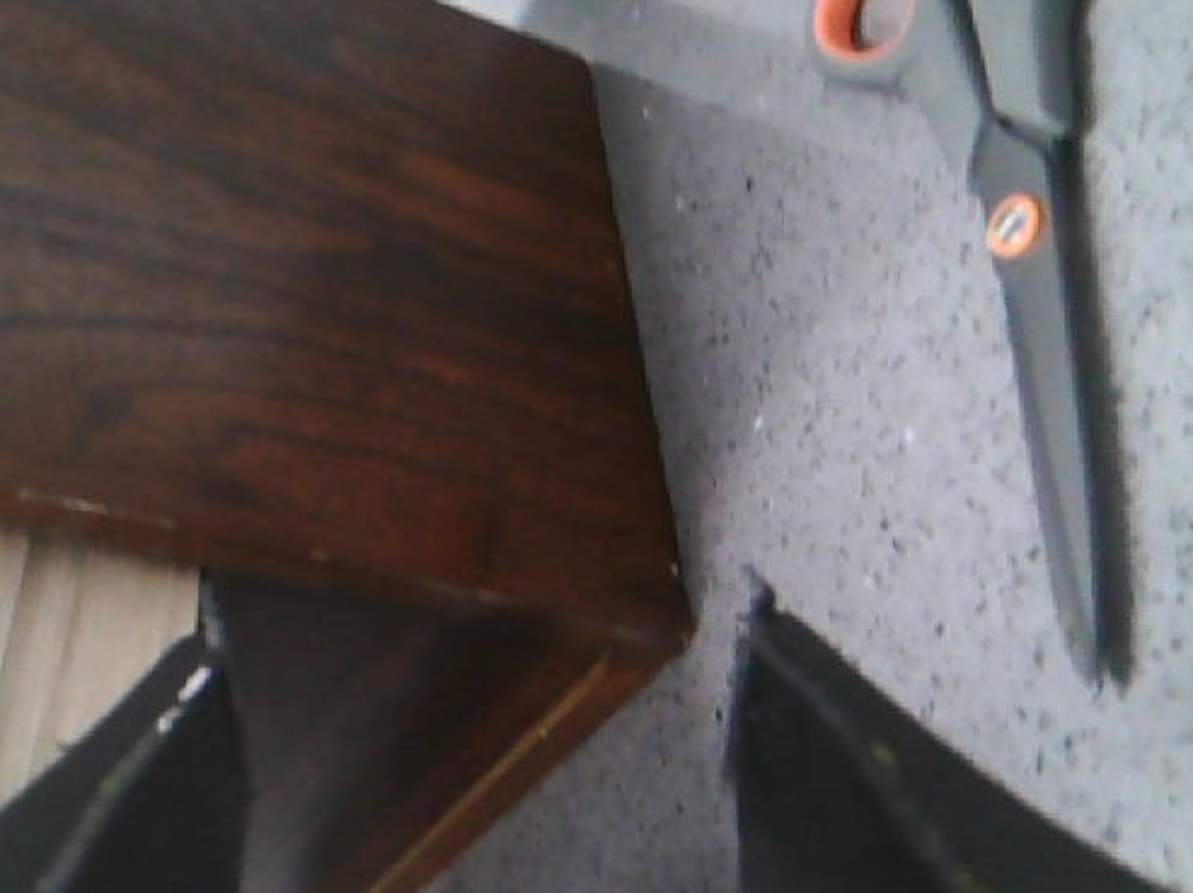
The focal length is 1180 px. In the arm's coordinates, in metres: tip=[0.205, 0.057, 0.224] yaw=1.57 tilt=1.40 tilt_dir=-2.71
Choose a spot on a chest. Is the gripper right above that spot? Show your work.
Chest: pixel (248, 248)
Where the gripper would land: right of the picture
Offset right in the picture ≈ -0.101 m
Offset up in the picture ≈ 0.176 m
Picture right, in the arm's axes = (cos(yaw), sin(yaw)) = (cos(1.57), sin(1.57)) = (0.001, 1.000)
Picture up, in the arm's axes = (-sin(yaw), cos(yaw)) = (-1.000, 0.001)
Move = offset right × picture right + offset up × picture up = -0.101 × (0.001, 1.000) + 0.176 × (-1.000, 0.001) = (-0.176, -0.101) m
Goal = tip + move = (0.205, 0.057) + (-0.176, -0.101) = (0.029, -0.044) m
Distance to move = √((-0.176)² + (-0.101)²) = 0.203 m
Lined up (within 0.02 m)? 0.203 ≥ 0.02, so no
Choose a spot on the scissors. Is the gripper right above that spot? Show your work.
Scissors: pixel (1007, 153)
Where the gripper would land: right of the picture
Offset right in the picture ≈ 0.021 m (as if seen from straight overhead; perspective puts the point's pixel left of the landing spot)
Offset up in the picture ≈ 0.111 m
Picture right, in the arm's axes = (cos(yaw), sin(yaw)) = (cos(1.57), sin(1.57)) = (0.001, 1.000)
Picture up, in the arm's axes = (-sin(yaw), cos(yaw)) = (-1.000, 0.001)
Move = offset right × picture right + offset up × picture up = 0.021 × (0.001, 1.000) + 0.111 × (-1.000, 0.001) = (-0.111, 0.021) m
Goal = tip + move = (0.205, 0.057) + (-0.111, 0.021) = (0.094, 0.078) m
Distance to move = √((-0.111)² + 0.021²) = 0.113 m
Lined up (within 0.02 m)? 0.113 ≥ 0.02, so no
